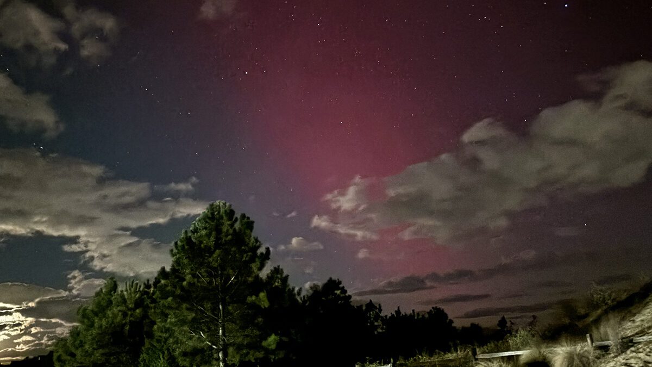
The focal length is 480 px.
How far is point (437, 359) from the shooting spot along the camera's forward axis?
19.2m

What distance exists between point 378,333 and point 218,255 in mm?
28832

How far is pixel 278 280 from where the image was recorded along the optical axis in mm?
29812

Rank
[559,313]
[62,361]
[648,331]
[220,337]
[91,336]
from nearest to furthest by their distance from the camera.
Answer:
[648,331] → [559,313] → [220,337] → [91,336] → [62,361]

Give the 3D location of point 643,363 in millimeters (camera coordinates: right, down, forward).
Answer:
(7029, 3988, 10633)

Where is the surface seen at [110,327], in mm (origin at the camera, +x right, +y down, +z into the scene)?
(-16088, 10712, 35812)

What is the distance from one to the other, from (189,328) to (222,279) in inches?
118

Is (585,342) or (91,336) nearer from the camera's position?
(585,342)

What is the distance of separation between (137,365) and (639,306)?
32359 millimetres

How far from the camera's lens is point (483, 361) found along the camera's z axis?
51.1 feet

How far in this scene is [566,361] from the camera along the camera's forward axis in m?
12.8

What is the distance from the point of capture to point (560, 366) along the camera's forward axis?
12.8 m

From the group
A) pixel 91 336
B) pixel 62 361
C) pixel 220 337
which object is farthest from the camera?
pixel 62 361

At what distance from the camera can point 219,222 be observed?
27016 millimetres

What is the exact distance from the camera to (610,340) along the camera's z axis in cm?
1266

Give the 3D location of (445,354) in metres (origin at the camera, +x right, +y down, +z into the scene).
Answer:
(4.93, 7.05, 19.81)

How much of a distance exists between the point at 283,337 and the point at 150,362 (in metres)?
7.81

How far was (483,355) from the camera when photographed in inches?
614

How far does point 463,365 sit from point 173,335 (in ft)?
53.0

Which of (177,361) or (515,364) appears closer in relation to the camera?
(515,364)

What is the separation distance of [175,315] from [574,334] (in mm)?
18599

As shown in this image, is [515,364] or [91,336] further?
[91,336]

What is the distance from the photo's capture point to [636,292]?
696 inches
